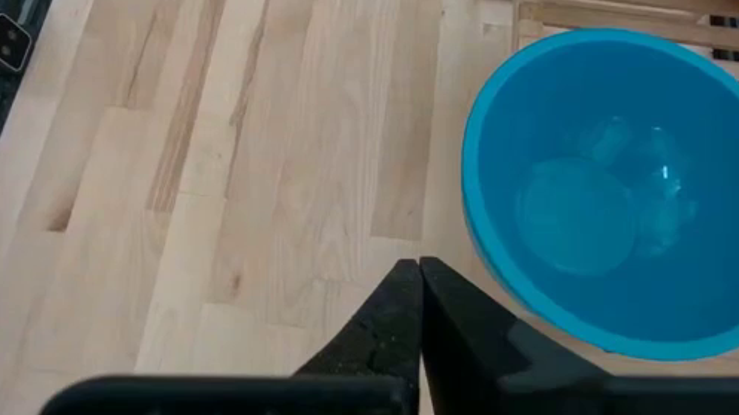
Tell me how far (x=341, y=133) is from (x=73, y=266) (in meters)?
0.277

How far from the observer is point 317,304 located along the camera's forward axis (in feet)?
1.421

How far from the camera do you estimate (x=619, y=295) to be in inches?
9.59

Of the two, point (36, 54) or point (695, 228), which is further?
point (36, 54)

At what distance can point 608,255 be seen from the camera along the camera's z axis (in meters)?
0.264

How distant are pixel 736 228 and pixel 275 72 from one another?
0.410 m

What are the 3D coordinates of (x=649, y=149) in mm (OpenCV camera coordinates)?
(154, -32, 263)

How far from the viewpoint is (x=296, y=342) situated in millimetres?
424

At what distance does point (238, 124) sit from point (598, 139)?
33.6 cm

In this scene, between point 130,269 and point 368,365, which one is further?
point 130,269

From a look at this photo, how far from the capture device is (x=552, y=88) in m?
0.246

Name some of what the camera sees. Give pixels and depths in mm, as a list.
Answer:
- teal bowl (634,192): 272 mm

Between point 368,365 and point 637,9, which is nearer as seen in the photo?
point 368,365

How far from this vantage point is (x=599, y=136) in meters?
0.270

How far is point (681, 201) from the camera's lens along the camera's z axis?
0.253 m

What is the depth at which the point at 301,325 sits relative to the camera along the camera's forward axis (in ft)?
1.403

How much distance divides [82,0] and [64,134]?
159 millimetres

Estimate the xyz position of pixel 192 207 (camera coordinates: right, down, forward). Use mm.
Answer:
(-168, 0, 453)
